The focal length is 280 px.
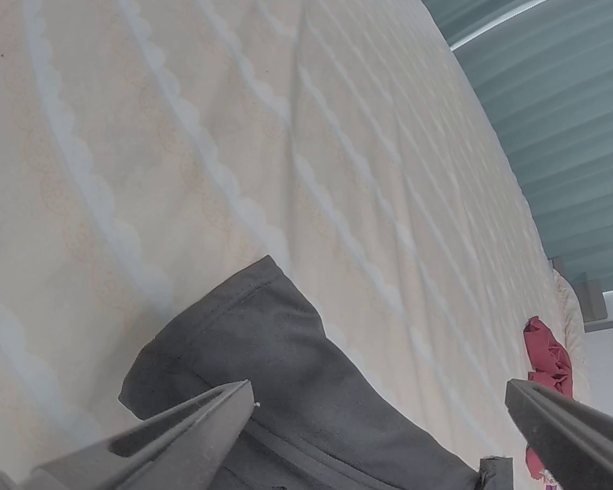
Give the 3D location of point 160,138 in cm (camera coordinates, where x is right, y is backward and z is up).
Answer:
(-9.8, -17.2, 6.8)

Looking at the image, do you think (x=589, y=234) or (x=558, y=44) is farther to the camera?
(x=589, y=234)

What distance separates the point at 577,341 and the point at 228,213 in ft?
4.68

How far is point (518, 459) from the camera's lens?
1.183ft

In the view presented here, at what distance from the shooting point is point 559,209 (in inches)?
45.74

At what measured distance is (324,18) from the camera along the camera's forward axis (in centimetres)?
33.7

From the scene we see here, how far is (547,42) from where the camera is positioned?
792 millimetres

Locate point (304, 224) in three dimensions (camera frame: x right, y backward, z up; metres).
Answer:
(-0.002, -0.225, 0.016)

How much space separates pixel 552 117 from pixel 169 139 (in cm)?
161.0

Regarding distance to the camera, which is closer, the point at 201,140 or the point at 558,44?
the point at 201,140

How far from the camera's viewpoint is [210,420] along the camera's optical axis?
0.243 feet

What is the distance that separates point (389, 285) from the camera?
0.27m

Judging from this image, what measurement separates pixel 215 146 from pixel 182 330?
0.12 metres

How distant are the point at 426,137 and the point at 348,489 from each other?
1.597 ft

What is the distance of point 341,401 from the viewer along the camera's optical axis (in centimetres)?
18.6

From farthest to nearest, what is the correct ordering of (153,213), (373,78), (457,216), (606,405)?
(606,405), (457,216), (373,78), (153,213)

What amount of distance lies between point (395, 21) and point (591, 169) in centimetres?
133.3

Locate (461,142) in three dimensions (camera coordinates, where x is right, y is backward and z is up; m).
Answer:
(0.354, -0.561, 0.249)

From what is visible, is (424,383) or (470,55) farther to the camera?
(470,55)

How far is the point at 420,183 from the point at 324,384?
11.82 inches

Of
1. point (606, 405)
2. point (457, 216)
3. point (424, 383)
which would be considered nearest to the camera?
point (424, 383)

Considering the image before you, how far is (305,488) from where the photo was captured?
0.15 metres

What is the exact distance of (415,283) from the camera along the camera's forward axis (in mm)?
293
